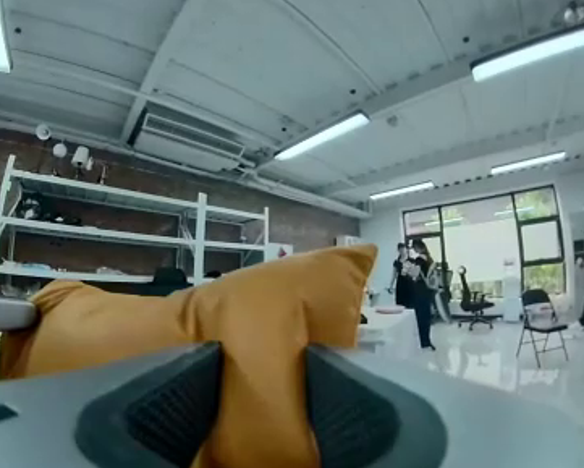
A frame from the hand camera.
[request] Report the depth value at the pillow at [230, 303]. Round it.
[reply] Maybe 0.1 meters.
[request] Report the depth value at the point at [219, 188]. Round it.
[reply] Maybe 3.6 meters.
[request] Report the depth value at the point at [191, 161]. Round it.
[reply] Maybe 3.0 meters.
